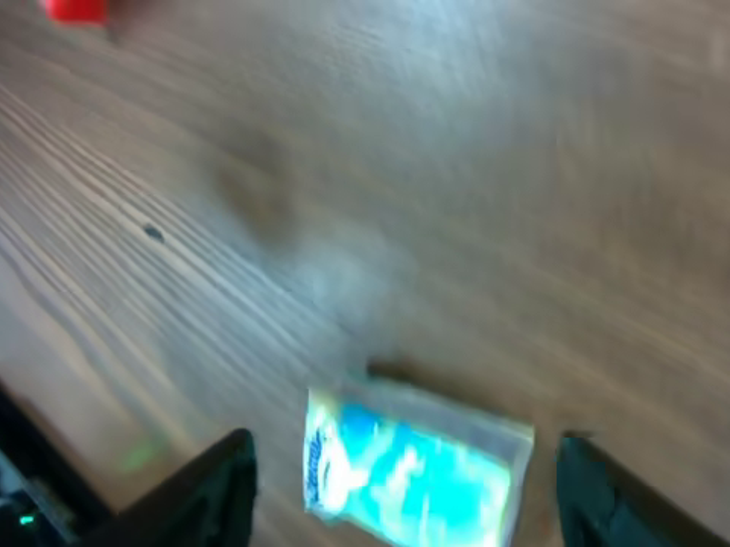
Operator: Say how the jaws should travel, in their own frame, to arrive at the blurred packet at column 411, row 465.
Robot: Right by 0.1 in, down by 1.7 in, forward by 1.5 in.
